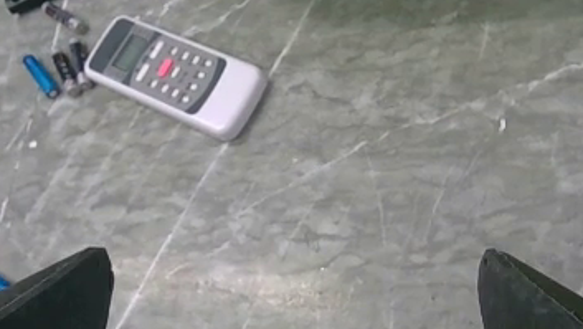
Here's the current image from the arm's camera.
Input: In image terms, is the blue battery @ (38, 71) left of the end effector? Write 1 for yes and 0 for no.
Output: 1
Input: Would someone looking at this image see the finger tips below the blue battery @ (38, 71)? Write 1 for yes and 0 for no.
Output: 1
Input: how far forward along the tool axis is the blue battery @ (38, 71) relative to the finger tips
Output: 29.2 centimetres
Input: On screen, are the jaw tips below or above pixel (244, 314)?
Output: above
